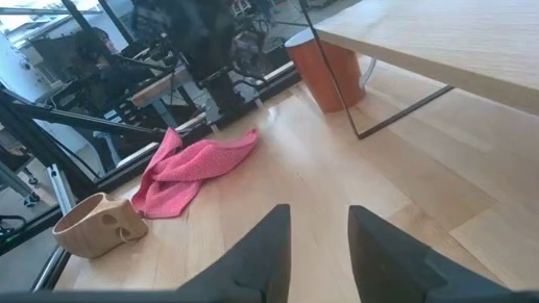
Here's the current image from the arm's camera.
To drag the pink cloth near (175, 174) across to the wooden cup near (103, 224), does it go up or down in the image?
down
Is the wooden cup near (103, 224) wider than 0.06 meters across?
yes
